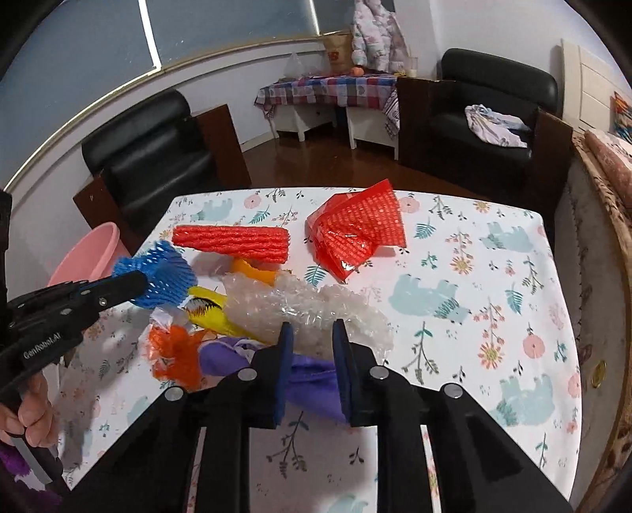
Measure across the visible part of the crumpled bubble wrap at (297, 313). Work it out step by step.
Real size ≈ 10.6 cm
Opposite edges: (226, 294), (393, 339)
Apparent size = √((393 - 226)² + (339 - 294)²) = 173 px
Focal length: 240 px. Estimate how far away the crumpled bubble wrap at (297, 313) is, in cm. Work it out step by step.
Distance = focal length · real size / apparent size = 240 · 10.6 / 173 = 14.7 cm
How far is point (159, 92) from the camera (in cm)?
109.3
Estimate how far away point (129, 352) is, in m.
0.177
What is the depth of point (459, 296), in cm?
16.4
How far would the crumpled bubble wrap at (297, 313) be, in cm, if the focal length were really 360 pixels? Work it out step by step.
Distance = focal length · real size / apparent size = 360 · 10.6 / 173 = 22.1 cm
